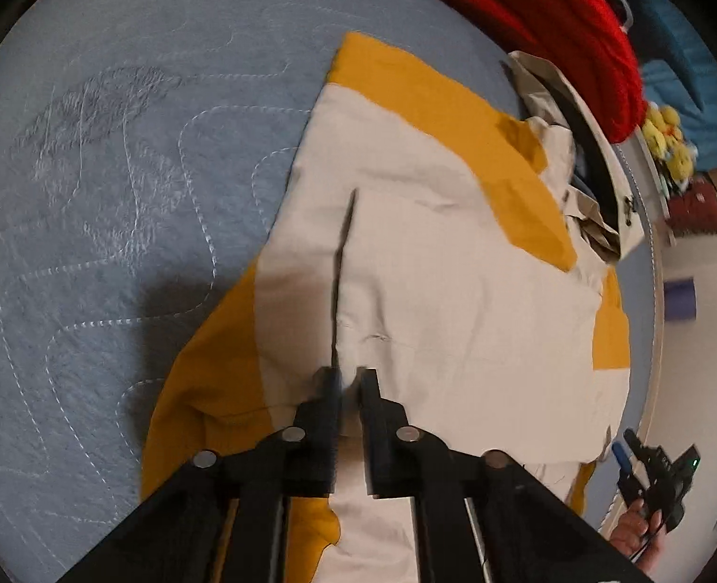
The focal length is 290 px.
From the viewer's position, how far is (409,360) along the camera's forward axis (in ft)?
0.455

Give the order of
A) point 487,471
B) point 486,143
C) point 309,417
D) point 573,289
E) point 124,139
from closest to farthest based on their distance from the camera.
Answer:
1. point 487,471
2. point 309,417
3. point 124,139
4. point 486,143
5. point 573,289

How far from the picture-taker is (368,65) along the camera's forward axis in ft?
0.500

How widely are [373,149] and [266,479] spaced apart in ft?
0.498

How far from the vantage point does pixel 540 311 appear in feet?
0.635

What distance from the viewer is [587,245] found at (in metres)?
0.278

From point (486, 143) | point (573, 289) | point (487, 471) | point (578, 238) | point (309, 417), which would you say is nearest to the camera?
point (487, 471)

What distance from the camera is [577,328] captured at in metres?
0.226

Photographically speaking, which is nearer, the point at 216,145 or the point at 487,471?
the point at 487,471

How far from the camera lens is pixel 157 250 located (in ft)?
0.390

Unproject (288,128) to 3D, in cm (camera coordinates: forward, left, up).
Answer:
(15.5, 4.2, 9.9)

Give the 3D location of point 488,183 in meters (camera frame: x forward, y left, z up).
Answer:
(0.169, -0.085, 0.071)

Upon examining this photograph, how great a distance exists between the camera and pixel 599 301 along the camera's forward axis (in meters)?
0.256

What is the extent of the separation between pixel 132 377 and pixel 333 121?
0.552ft

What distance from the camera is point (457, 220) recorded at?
0.162 metres

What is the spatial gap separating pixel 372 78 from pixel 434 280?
135 mm

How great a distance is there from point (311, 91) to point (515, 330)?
0.698 ft

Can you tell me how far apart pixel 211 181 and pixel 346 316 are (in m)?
0.101

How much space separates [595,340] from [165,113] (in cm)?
44.1

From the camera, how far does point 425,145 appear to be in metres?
0.151

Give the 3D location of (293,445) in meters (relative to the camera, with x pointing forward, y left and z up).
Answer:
(0.074, 0.018, -0.044)

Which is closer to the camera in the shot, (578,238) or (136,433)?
(136,433)
